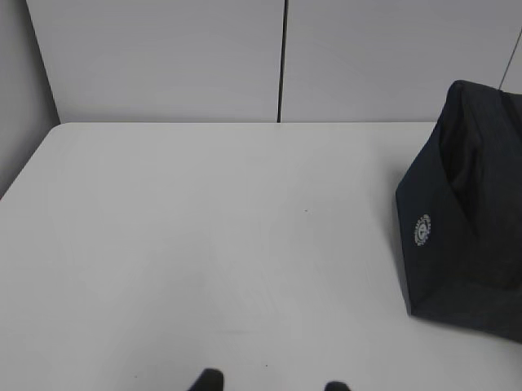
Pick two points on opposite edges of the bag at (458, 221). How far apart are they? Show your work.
Actual span ≈ 25.6 cm
Endpoints: (458, 81), (458, 325)
Apparent span = 325 − 81 = 244 px
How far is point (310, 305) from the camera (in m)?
0.414
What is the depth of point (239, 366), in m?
0.361
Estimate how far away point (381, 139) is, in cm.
69.0
